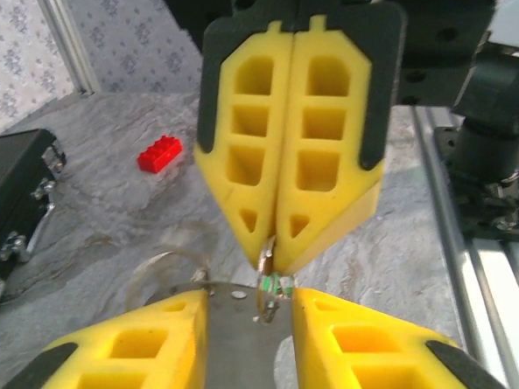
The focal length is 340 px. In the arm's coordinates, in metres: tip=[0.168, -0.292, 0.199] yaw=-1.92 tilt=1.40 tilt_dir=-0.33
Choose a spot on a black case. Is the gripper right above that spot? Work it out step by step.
Black case: at (8, 172)
Spot straight below the gripper: (248, 308)
Error right in the picture ≈ -0.289 m
Error up in the picture ≈ 0.265 m
Picture right, in the arm's axes = (cos(yaw), sin(yaw)) = (cos(-1.92), sin(-1.92)) = (-0.342, -0.940)
Picture up, in the arm's axes = (-sin(yaw), cos(yaw)) = (0.940, -0.342)
Move = error right × picture right + error up × picture up = -0.289 × (-0.342, -0.940) + 0.265 × (0.940, -0.342) = (0.348, 0.181) m
Target = tip + move = (0.168, -0.292) + (0.348, 0.181) = (0.516, -0.111) m
Distance to move = √(0.348² + 0.181²) = 0.392 m
Lined up (within 0.02 m)? 0.392 ≥ 0.02, so no
